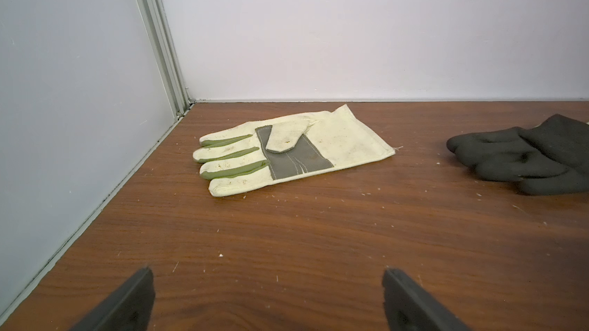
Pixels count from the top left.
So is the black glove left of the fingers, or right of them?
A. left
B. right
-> B
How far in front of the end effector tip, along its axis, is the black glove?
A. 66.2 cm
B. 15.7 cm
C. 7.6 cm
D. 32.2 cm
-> B
